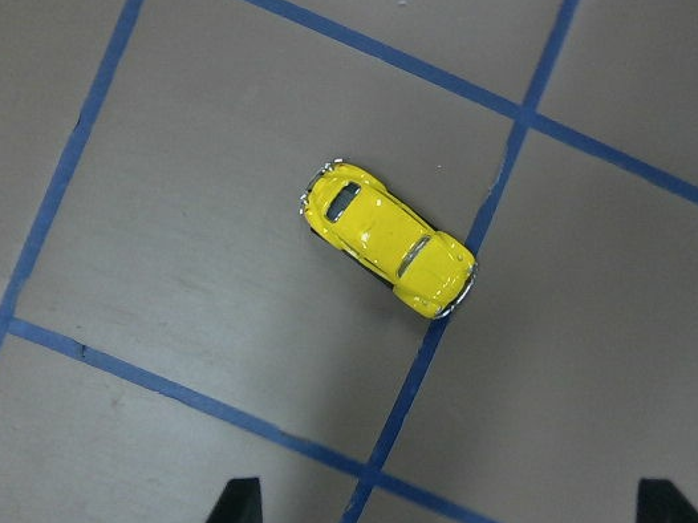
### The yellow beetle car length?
11.0 centimeters

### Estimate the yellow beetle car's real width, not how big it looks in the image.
4.2 centimeters

